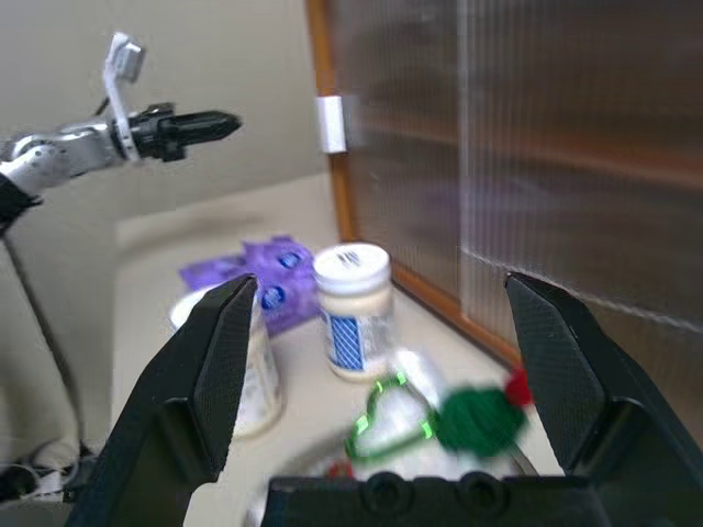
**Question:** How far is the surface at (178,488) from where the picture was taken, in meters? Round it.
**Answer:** Depth: 0.07 m.

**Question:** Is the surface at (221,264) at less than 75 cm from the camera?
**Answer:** Yes

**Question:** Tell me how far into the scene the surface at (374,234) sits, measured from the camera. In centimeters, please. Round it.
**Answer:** 46 cm from the camera.

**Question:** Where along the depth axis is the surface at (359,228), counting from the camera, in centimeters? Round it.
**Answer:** The depth is 49 cm.

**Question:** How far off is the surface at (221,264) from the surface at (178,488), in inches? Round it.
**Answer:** The distance is about 13 in.

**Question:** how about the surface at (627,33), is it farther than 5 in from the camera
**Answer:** Yes

